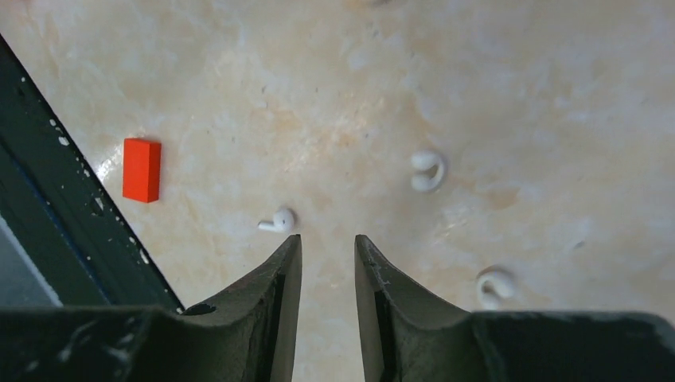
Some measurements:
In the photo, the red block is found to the left of the gripper.
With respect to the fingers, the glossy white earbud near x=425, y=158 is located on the right.
